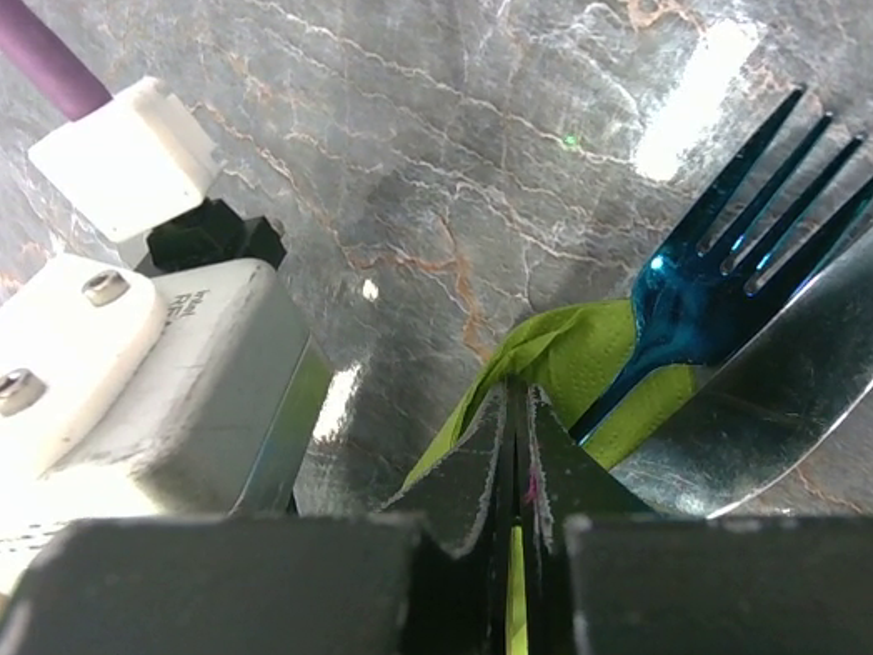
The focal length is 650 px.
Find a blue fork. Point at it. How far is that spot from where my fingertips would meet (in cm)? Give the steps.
Where the fingertips would meet: pixel (518, 399), depth ≈ 14.9 cm
Blue fork: pixel (702, 299), depth ≈ 12.0 cm
Ahead = object depth − fingertip depth = 12.0 − 14.9 = -2.9 cm
Right of the fingertips ≈ 3.4 cm
Down from the fingertips ≈ -2.2 cm
Distance = √(ahead² + right² + down²) = √((-2.9)² + 3.4² + (-2.2)²) = 5.0 cm
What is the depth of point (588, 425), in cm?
13.7
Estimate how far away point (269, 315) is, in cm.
9.4
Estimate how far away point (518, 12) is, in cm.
12.7
